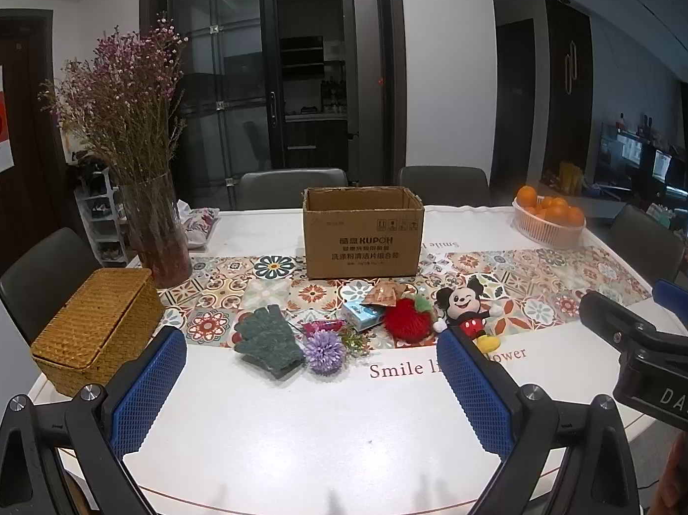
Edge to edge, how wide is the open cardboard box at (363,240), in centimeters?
23 cm

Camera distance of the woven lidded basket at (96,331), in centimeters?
36 cm

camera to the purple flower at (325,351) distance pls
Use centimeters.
40 cm

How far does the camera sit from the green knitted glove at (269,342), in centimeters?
42 cm

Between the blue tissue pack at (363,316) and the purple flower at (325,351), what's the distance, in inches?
4 in

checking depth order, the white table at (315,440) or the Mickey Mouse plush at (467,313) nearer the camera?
The white table

